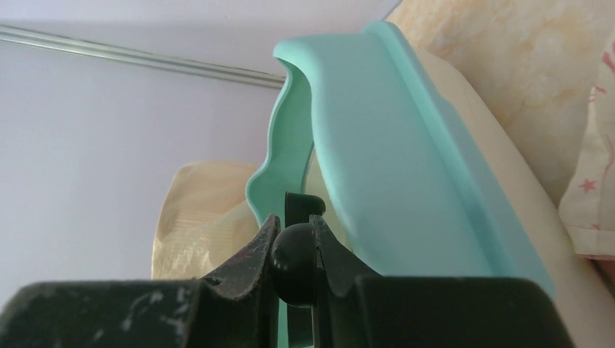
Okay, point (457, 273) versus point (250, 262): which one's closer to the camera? Should be point (250, 262).
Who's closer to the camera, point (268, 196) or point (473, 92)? Going with point (473, 92).
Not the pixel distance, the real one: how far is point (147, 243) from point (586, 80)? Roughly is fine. It's about 89 centimetres.
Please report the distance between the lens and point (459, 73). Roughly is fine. I'd say 28 centimetres.
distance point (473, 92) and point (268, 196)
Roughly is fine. 30 centimetres or so.
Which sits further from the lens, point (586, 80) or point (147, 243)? Point (147, 243) is the farther one.
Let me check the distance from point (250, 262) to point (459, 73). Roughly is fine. About 27 centimetres, straight-line.
